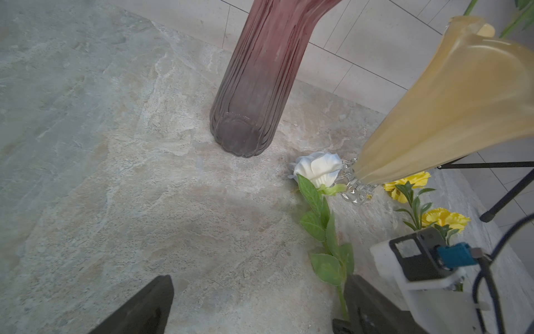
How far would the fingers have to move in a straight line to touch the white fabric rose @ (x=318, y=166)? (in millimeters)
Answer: 218 mm.
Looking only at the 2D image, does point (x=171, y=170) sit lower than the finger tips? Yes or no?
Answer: No.
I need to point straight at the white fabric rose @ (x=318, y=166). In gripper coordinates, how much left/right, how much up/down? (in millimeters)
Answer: Shift 88 mm right and 32 mm down.
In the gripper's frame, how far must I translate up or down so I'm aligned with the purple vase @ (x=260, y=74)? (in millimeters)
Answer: Go 86 mm up.
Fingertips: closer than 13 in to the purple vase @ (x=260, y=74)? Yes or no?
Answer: yes
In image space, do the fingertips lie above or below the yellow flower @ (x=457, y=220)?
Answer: In the photo, the fingertips are below the yellow flower @ (x=457, y=220).
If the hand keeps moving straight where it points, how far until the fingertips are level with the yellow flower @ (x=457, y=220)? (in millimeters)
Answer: The yellow flower @ (x=457, y=220) is 181 mm ahead.
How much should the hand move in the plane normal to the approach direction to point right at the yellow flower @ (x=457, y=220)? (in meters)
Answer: Move 0.327 m right and 0.117 m down.
